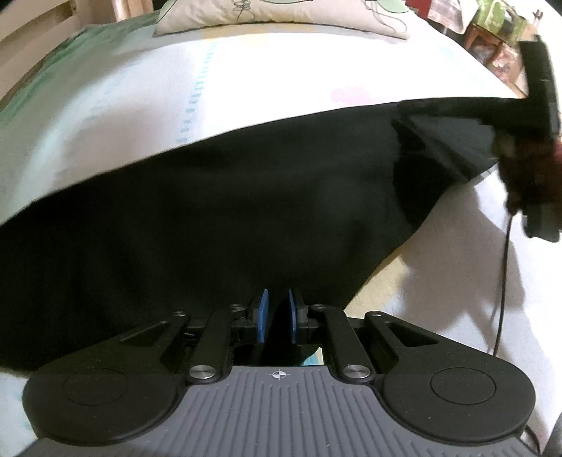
Query: Which of the two, the black pants @ column 210, row 218 or the surface at column 457, row 49, is further from the camera? Reply in plain English.
Result: The surface at column 457, row 49, it's more distant.
Query: Tell me which of the surface at column 365, row 191 and the surface at column 91, row 302 sits nearer to the lens. Reply in plain English.
Result: The surface at column 91, row 302 is closer.
Query: Find the distance between the surface at column 348, row 257 and the camera. Report lengths in centimetres. Reply in plain English.
Result: I'd estimate 16.6 cm.
Query: In this picture, how far from the camera is the surface at column 391, row 264, in centimetres? Reply in plain English.
Result: That's 17.3 cm.
Query: Could you estimate how far the surface at column 448, row 332 is from the camera, in centimetres? Reply in plain English.
Result: Close to 15.1 cm.
Query: Along the viewing direction, how far away is the surface at column 374, row 270, in centimetres? Reply in plain English.
Result: Roughly 16.8 cm from the viewpoint.
Query: The black pants @ column 210, row 218 from the surface at column 91, row 302, distance, in centimetres? Reply in plain English.
Result: Roughly 9.8 cm in a straight line.
Query: distance from the surface at column 374, row 270 to the surface at column 448, row 332, in centimetres? Reply in plain English.
Result: Best guess: 7.8 cm.
